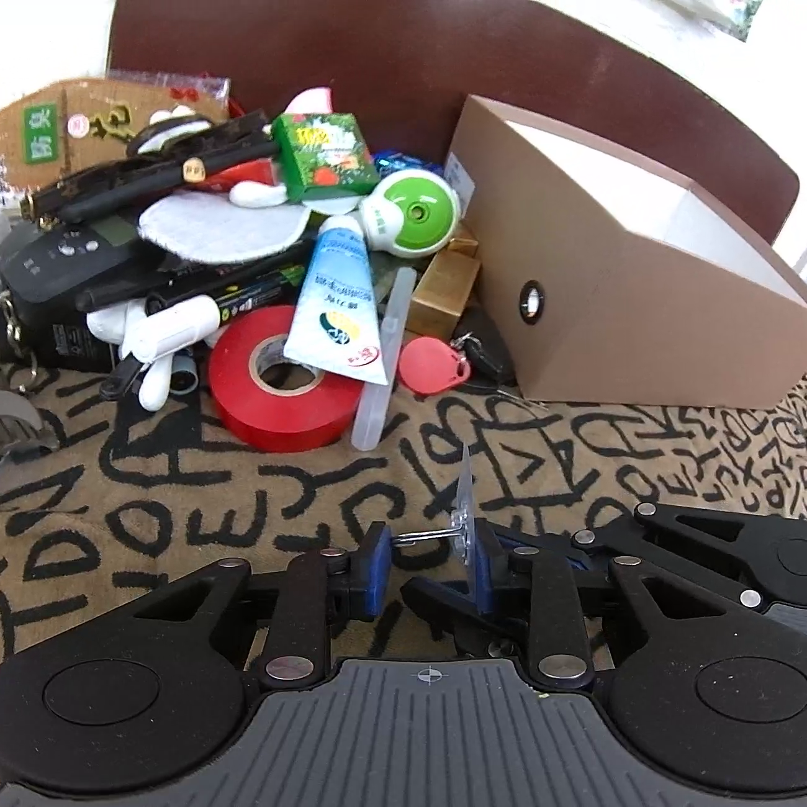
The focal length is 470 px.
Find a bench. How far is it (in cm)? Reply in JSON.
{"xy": [159, 509], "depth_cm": 16.1}
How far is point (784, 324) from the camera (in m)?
0.25
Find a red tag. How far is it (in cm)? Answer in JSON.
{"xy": [433, 370], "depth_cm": 24.5}
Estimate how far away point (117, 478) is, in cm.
16.3
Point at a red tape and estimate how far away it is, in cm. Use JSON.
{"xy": [283, 398], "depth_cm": 19.6}
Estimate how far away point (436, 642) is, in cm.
15.8
